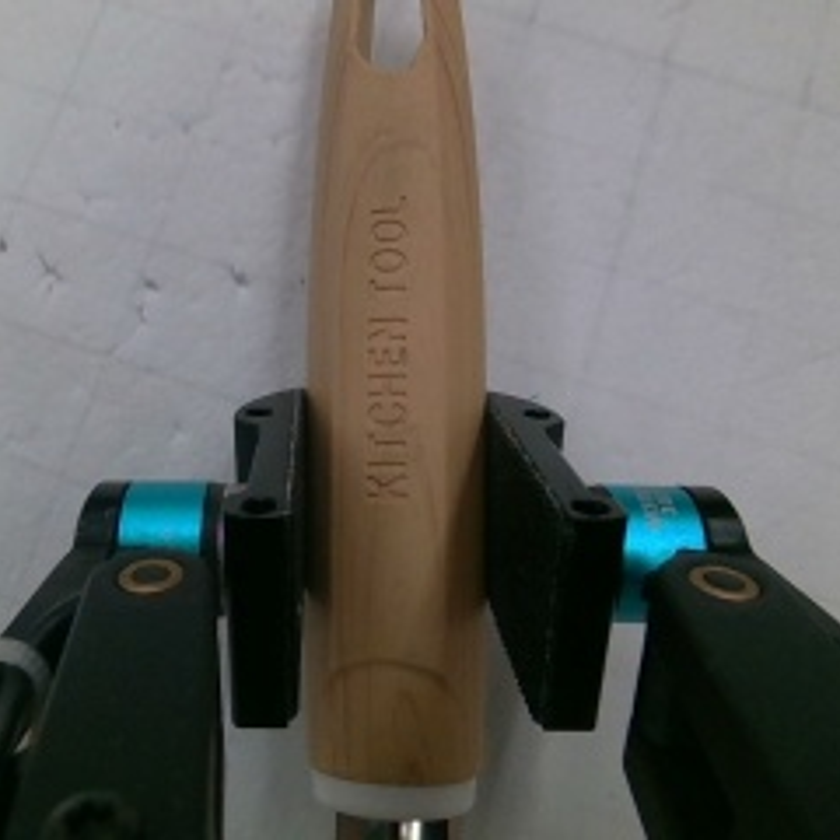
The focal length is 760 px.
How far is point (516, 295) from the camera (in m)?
0.121
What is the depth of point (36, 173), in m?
0.124
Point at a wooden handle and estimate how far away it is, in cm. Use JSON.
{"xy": [393, 635], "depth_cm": 7.8}
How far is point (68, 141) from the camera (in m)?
0.125
